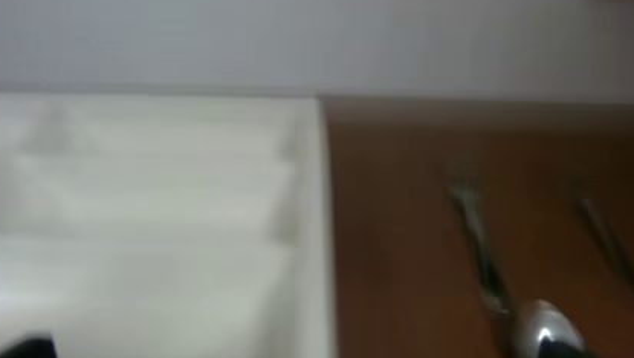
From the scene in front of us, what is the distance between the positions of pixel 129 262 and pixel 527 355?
26.7cm

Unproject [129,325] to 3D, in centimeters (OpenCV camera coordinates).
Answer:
(-12.8, 9.9, 32.9)

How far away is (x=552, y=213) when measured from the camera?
469 mm

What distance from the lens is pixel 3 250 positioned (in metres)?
0.31

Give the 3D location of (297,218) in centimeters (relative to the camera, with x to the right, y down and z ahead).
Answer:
(-1.7, 3.3, 42.2)

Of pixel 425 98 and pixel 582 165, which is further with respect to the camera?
pixel 425 98

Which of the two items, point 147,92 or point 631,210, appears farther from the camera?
point 147,92

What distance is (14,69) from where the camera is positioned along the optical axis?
60.3cm

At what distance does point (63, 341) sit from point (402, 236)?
27.1 centimetres

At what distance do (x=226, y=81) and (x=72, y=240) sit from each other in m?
0.35

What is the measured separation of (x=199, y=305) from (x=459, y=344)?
0.18 meters

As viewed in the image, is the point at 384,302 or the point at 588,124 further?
the point at 588,124

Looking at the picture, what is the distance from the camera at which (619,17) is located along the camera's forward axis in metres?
0.59

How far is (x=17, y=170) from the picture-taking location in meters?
0.40

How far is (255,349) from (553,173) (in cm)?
37.3

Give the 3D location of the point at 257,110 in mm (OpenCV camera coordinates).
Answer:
(-77, -87, 635)

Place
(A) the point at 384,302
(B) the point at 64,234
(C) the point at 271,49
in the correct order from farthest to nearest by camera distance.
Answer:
1. (C) the point at 271,49
2. (B) the point at 64,234
3. (A) the point at 384,302

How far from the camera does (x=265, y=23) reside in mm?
584

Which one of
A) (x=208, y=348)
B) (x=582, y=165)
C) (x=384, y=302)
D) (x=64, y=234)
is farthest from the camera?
(x=582, y=165)

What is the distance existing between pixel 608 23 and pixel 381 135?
0.970ft

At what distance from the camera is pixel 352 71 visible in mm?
615

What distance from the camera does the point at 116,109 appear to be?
0.50 metres

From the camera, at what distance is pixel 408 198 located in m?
0.48
